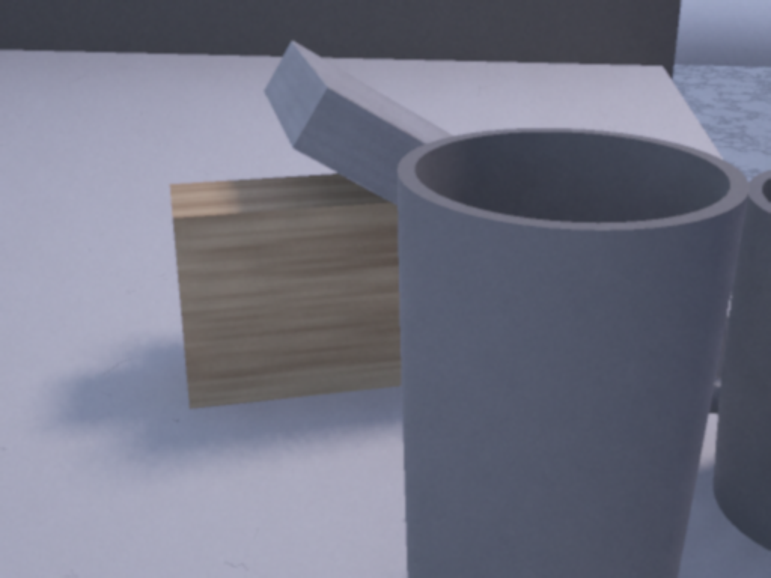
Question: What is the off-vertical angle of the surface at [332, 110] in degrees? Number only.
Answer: 0

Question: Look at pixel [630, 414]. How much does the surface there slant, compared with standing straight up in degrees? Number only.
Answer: 2

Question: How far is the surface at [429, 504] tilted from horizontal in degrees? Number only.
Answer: 88

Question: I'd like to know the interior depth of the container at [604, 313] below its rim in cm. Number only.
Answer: 13

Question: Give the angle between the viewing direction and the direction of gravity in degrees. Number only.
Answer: 66

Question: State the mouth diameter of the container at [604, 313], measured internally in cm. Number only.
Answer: 7

